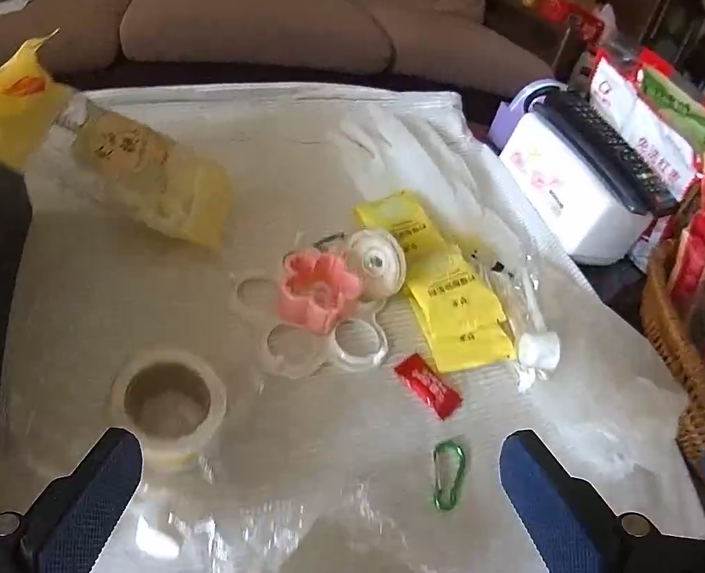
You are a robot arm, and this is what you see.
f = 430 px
Operator: How much distance lies between the spot at (593, 465) and the spot at (64, 75), point to point, in cm? Leave out the unit.
Robot: 106.1
Operator: What depth would a depth sensor at the camera report for the spot at (440, 550), in cm? Leave out the unit.
Robot: 20.4
Operator: What's the depth to the spot at (478, 408), in cm? Leave out the unit.
Robot: 27.4
Operator: How far do you reckon the spot at (508, 108) is from the spot at (667, 339), in cm? Leave out the unit.
Robot: 38.2
Operator: How far into the scene is the spot at (458, 476), counting from the camera, in cm? Leave out the unit.
Robot: 23.7
